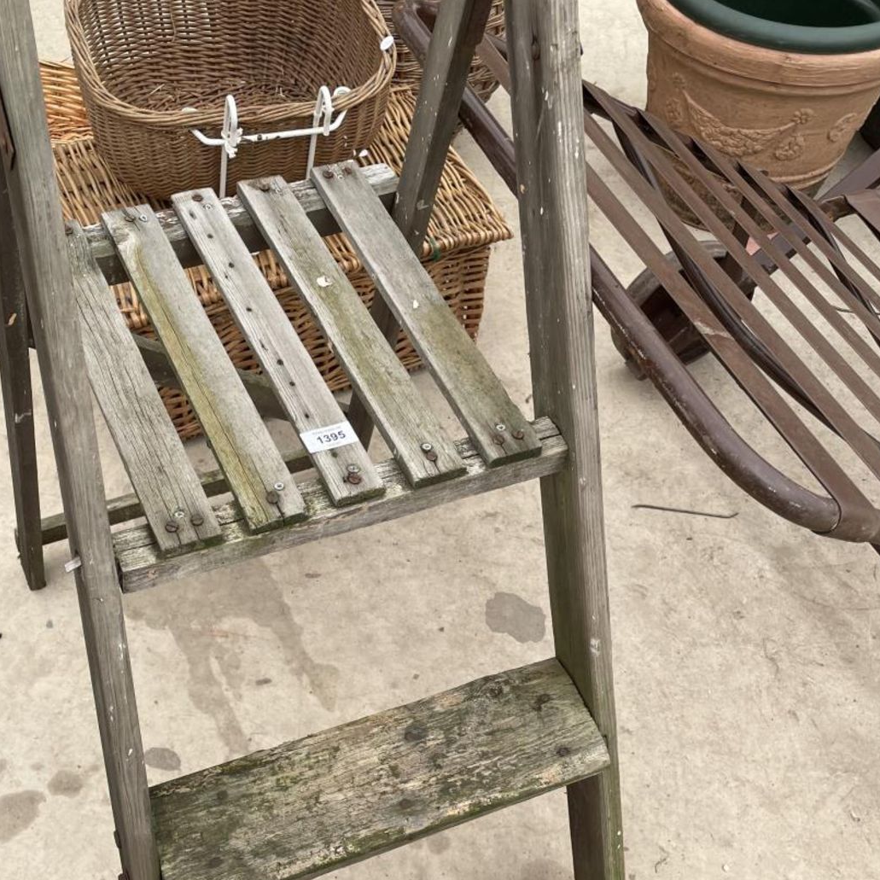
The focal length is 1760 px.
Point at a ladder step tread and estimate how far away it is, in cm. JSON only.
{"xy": [370, 787], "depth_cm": 146.1}
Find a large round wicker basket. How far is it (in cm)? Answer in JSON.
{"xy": [222, 54], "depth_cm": 234.2}
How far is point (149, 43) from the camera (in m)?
2.282
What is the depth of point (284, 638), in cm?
192.8
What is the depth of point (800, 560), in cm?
202.7
